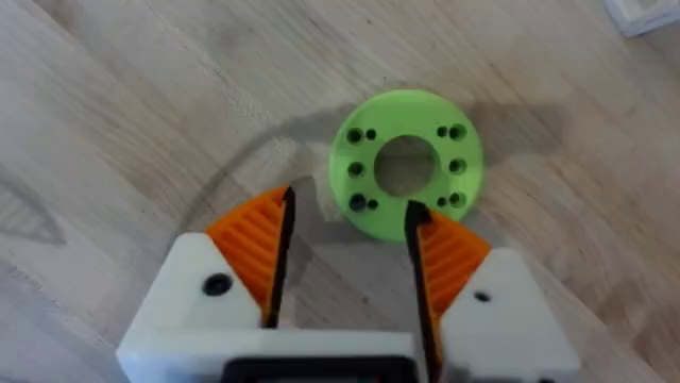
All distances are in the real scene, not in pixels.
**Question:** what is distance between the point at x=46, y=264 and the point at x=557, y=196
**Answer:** 32.4 centimetres

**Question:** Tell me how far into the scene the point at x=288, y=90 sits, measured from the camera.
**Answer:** 23.3 centimetres

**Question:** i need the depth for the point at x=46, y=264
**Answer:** 24.6 centimetres

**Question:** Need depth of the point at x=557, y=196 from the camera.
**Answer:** 24.0 centimetres

